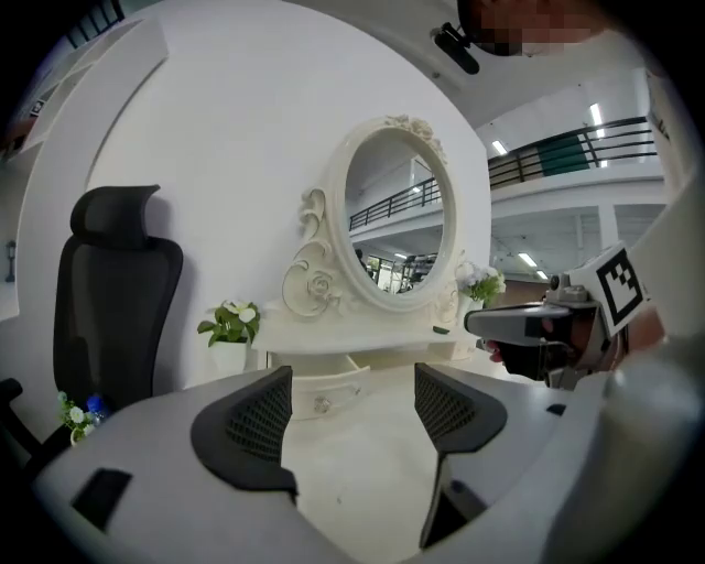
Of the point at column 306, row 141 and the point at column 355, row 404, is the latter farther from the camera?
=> No
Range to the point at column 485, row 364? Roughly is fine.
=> 48 cm
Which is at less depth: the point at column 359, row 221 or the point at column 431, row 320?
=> The point at column 359, row 221
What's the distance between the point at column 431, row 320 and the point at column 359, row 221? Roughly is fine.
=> 43 cm
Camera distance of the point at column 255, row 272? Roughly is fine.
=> 40 cm
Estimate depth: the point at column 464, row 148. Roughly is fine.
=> 65 cm
